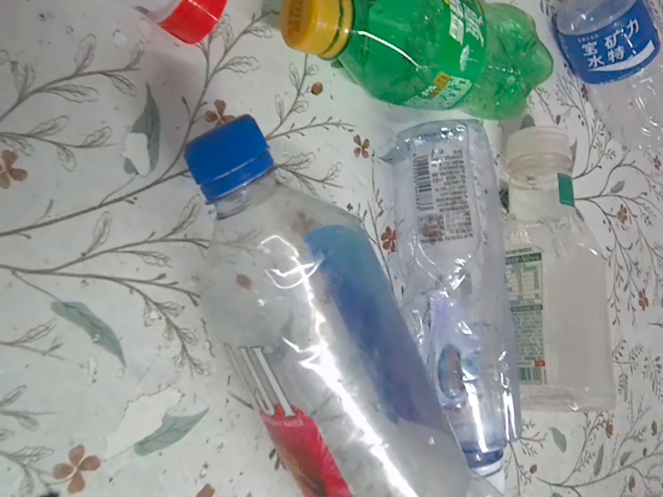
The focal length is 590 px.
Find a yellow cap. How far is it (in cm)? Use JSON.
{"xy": [319, 1], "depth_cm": 25.0}
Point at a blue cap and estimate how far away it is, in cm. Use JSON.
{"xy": [231, 152], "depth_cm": 21.5}
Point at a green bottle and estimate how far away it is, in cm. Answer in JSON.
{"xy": [437, 49], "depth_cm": 27.7}
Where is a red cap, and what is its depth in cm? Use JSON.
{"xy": [190, 23], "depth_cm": 23.0}
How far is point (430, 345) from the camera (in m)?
0.293
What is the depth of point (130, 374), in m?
0.227
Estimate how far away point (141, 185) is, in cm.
23.5
